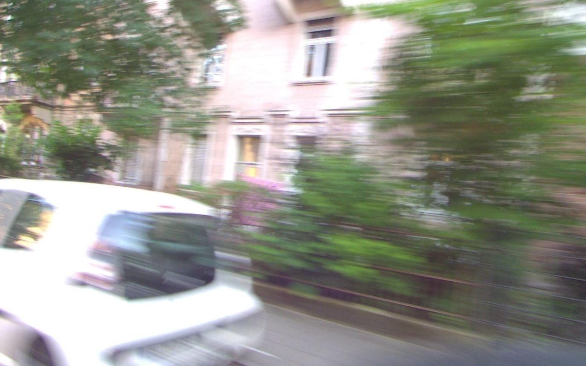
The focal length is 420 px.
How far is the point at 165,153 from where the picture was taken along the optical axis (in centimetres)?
1619

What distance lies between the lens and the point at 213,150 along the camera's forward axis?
1488 centimetres

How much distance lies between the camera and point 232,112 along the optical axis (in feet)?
47.7

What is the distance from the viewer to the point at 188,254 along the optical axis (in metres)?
3.36

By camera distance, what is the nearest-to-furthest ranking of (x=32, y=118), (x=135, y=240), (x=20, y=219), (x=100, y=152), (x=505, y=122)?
1. (x=135, y=240)
2. (x=20, y=219)
3. (x=505, y=122)
4. (x=100, y=152)
5. (x=32, y=118)

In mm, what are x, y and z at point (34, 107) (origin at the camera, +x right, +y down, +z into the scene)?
(-11958, -3314, 20175)

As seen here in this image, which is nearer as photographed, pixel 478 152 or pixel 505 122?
pixel 505 122

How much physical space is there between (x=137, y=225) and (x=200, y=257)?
23.0 inches

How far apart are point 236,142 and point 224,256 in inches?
449

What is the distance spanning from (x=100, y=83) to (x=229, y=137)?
4679 mm

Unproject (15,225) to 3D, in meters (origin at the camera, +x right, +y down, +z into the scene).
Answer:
(-1.93, 0.29, 2.97)

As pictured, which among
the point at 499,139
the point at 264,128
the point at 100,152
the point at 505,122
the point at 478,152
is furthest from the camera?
the point at 100,152

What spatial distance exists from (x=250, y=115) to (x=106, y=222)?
11.7 m

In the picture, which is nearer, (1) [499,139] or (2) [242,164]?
(1) [499,139]

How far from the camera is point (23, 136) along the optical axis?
882 inches

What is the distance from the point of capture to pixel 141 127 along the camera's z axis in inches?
302

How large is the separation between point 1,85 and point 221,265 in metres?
23.4

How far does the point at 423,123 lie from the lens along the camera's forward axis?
16.7 feet

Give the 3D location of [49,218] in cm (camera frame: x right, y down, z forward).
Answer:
(-172, 25, 303)

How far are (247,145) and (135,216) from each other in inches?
469

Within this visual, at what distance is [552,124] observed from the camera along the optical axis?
4284 mm

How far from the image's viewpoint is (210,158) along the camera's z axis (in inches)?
588

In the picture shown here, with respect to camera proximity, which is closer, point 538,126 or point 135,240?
point 135,240
